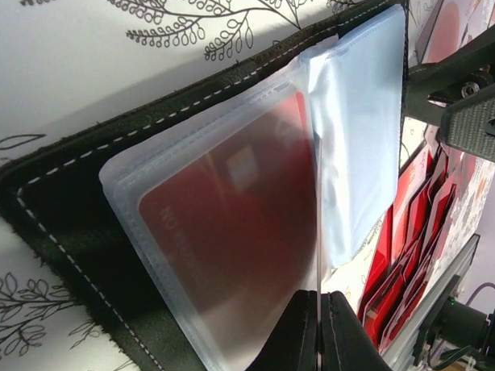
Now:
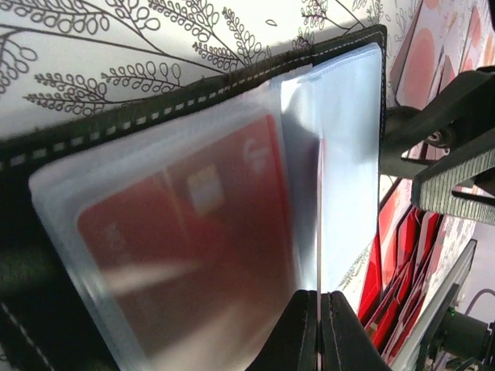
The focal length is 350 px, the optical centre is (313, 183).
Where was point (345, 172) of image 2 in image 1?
[371, 128]
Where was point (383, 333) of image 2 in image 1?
[387, 308]
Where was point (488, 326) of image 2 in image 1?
[487, 317]
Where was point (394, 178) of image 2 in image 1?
[412, 150]
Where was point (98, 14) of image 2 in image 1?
out of view
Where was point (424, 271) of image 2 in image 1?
[430, 253]
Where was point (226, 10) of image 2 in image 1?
out of view
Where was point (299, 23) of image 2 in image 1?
out of view
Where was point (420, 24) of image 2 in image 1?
out of view
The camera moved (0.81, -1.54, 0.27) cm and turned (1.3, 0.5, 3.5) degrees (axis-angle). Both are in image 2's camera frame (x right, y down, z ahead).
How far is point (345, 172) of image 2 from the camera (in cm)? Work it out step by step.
In image 1: (371, 128)
Lens distortion: small
Corrected for the turn = (371, 128) rotated by (-1.3, -0.5, -3.5) degrees = (364, 133)
Disparity in y = 133 - 172 = -39 px
Pixels from centre = 133 - 183 = -50 px
Depth = (focal length × move down - pixels from centre × move ahead) / disparity = (350 × (-1.54) - (-50) × 0.27) / (-39) = (-539 - (-13.5)) / (-39) = -525.5 / (-39) = 13.5 cm
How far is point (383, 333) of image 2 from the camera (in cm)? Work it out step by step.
In image 1: (387, 308)
Lens distortion: small
Corrected for the turn = (387, 308) rotated by (-1.3, -0.5, -3.5) degrees = (392, 312)
Disparity in y = 312 - 333 = -21 px
Pixels from centre = 312 - 183 = 129 px
Depth = (focal length × move down - pixels from centre × move ahead) / disparity = (350 × (-1.54) - 129 × 0.27) / (-21) = (-539 - 34.83) / (-21) = -573.83 / (-21) = 27.3 cm
